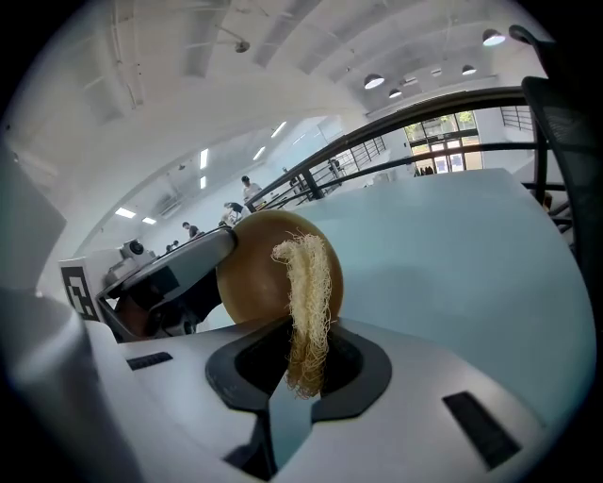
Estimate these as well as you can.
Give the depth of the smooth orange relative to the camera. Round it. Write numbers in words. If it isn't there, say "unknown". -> unknown
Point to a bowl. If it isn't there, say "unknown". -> x=255, y=277
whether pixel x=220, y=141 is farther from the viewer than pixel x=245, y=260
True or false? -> True
